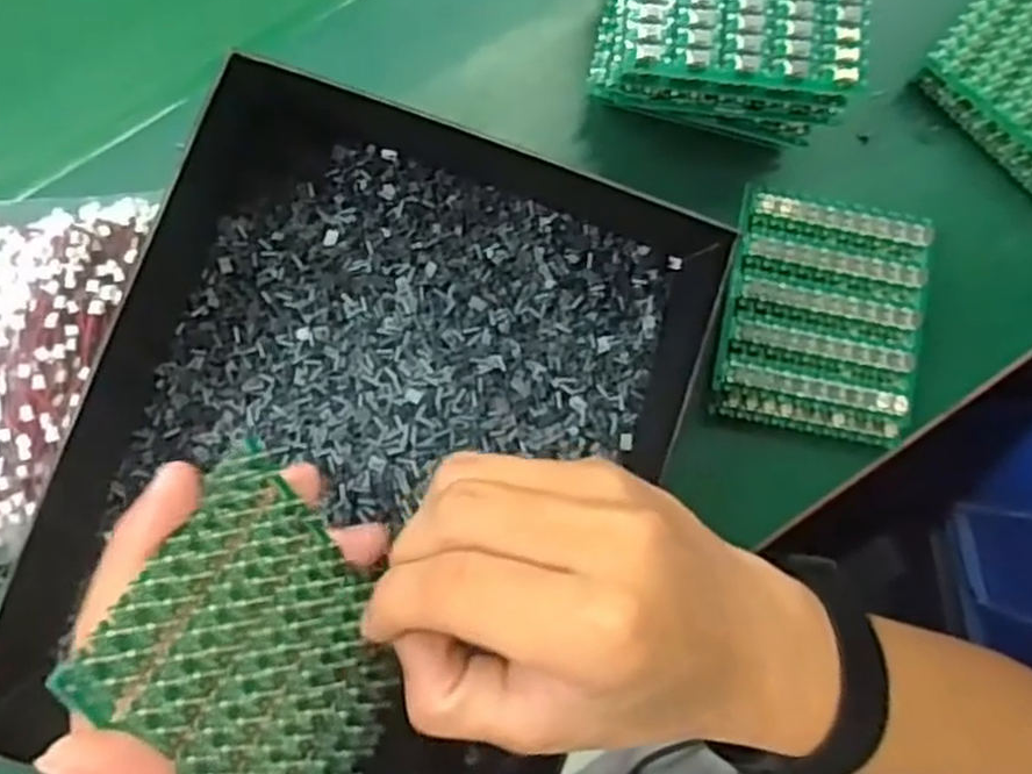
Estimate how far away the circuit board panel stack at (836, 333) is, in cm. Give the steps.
Endpoints: (847, 205), (806, 433)
True size ≈ 9.8 cm
Size in pixels = √((847 − 806)² + (433 − 205)²) = 232 px
Focal length ≈ 890 px
Depth = focal length × true size / size in pixels = 890 × 9.8 / 232 = 37.6 cm
